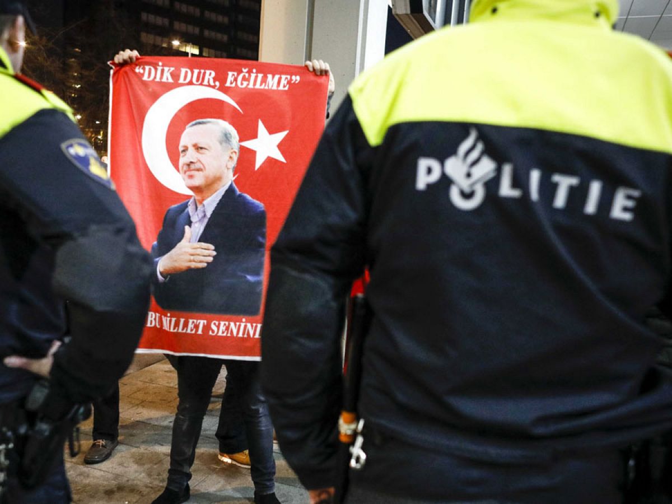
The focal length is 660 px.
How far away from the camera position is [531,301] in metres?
1.17

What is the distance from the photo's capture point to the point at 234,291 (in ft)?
10.5

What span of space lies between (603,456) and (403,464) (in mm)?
372

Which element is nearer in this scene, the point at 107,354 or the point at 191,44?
the point at 107,354

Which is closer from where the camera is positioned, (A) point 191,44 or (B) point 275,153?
(B) point 275,153

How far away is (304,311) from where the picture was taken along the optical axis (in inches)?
52.0

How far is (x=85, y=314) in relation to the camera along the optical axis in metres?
1.48

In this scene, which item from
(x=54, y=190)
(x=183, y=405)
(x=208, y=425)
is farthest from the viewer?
(x=208, y=425)

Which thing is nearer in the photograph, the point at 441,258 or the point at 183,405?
the point at 441,258

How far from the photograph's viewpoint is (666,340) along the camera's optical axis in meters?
1.56

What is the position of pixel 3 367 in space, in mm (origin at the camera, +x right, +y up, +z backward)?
(-770, -267, -1494)

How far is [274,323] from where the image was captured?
135 centimetres

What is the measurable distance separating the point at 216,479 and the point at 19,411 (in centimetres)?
218

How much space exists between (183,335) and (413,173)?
7.30ft

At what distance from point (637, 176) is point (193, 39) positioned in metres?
77.7

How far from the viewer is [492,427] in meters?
1.17

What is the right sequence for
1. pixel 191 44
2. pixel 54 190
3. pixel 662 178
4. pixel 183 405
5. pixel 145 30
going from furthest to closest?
pixel 191 44
pixel 145 30
pixel 183 405
pixel 54 190
pixel 662 178

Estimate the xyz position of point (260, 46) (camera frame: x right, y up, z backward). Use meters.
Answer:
(-0.51, 1.37, -4.39)

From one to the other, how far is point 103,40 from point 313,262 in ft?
41.6

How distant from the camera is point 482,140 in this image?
117 cm

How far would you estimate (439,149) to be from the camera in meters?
1.19

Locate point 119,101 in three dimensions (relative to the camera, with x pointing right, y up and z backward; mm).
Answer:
(-1097, 760, -3287)

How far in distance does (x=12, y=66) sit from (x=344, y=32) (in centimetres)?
289
